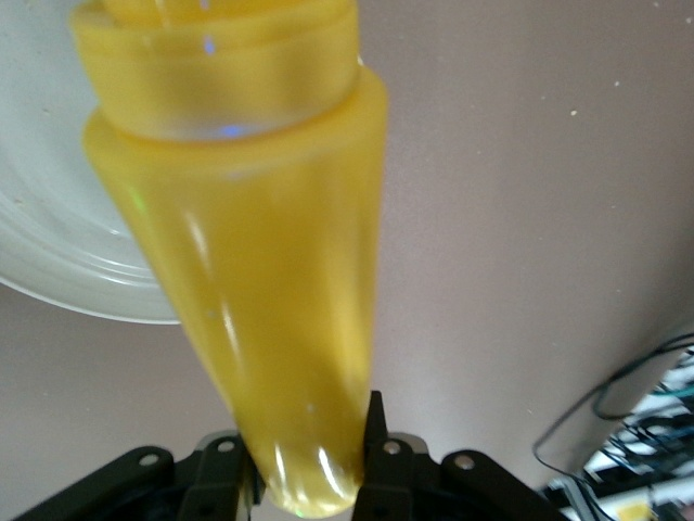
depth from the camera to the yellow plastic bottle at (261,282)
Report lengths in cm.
8.8 cm
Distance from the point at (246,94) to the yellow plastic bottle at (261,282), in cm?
5.0 cm
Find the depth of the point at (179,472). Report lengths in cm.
11.2 cm
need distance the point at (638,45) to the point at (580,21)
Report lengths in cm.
4.1 cm
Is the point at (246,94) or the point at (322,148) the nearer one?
the point at (246,94)
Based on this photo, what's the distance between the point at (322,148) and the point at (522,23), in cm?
12.2 cm
